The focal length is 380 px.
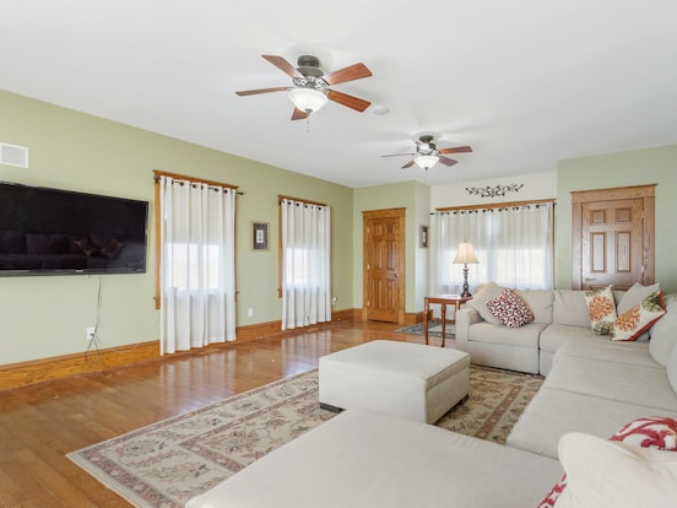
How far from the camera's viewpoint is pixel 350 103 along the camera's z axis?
3060 millimetres

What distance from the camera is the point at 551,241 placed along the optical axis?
592 centimetres

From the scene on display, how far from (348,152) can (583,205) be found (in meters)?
3.39

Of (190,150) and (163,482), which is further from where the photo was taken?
(190,150)

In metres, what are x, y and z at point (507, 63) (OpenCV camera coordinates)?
(1.28, -1.45, 2.80)

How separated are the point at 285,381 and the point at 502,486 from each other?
8.86 feet

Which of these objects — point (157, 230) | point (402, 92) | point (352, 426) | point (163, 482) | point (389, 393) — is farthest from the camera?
point (157, 230)

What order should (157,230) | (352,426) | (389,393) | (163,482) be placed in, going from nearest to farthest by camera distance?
(352,426), (163,482), (389,393), (157,230)

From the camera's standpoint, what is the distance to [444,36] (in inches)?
98.2

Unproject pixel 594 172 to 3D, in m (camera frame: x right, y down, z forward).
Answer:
(3.57, -1.13, 5.07)

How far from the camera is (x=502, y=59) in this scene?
276 cm

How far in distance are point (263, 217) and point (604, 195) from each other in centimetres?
487

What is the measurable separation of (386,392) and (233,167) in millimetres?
4024

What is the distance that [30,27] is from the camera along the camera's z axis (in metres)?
2.57

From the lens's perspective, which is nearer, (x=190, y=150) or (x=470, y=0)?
(x=470, y=0)

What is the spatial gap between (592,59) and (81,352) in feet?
17.2

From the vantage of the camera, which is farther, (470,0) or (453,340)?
(453,340)

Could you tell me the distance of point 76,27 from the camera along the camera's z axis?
256cm

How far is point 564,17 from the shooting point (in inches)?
89.1

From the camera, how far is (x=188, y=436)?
99.7 inches

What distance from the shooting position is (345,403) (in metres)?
2.76

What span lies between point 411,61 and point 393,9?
2.06ft

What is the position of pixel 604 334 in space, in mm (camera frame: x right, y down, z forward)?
(2539, 769, 3473)
